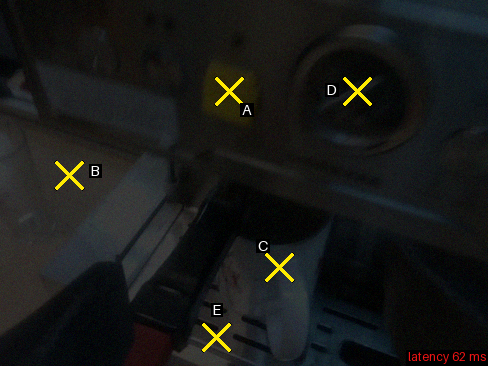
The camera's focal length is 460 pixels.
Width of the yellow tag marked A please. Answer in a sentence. A gripper closing on the yellow tag marked A needs an opening of about 21 millimetres.
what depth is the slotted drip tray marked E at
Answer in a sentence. In camera coordinates, the slotted drip tray marked E has a depth of 339 millimetres.
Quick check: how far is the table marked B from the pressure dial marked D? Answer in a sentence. The pressure dial marked D lies at a distance from the table marked B of about 436 millimetres.
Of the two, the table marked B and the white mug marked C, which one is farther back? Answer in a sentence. Comparing the table marked B with the white mug marked C, the object at greater depth is the table.
